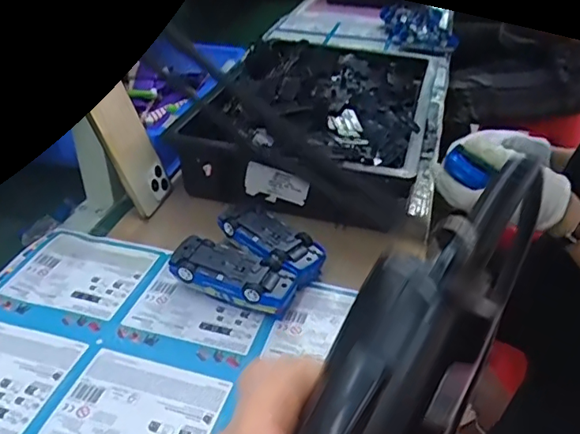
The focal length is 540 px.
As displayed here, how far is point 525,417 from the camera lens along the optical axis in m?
0.840

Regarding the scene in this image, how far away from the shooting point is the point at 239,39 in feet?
3.966

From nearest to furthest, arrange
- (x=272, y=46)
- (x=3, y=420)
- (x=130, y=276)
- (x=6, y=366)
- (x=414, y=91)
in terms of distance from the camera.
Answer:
(x=3, y=420), (x=6, y=366), (x=130, y=276), (x=414, y=91), (x=272, y=46)

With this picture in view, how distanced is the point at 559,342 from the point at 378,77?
56.4 cm

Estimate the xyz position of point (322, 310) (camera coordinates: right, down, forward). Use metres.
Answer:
(0.033, 0.097, 0.565)

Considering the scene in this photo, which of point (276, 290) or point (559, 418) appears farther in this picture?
point (559, 418)

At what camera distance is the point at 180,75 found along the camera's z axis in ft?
3.161

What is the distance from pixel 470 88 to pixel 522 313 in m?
1.208

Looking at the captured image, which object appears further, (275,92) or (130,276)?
(275,92)

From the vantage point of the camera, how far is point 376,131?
0.742 m

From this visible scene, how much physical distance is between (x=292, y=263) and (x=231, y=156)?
0.179m

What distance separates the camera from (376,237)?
0.702m

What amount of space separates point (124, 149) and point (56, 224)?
132mm

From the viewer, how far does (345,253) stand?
73.3 cm

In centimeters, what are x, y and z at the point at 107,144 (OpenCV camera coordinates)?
(-22.0, -8.8, 65.7)

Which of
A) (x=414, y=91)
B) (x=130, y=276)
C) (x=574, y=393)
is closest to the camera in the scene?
(x=130, y=276)

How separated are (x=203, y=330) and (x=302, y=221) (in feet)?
0.755

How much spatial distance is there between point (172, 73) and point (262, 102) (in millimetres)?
292

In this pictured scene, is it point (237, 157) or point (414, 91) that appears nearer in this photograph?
point (237, 157)

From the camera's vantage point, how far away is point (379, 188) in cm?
63.6

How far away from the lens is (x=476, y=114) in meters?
1.854

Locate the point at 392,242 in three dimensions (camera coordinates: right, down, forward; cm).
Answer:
(13.3, 3.3, 70.7)

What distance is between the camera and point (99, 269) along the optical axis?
61.2 cm
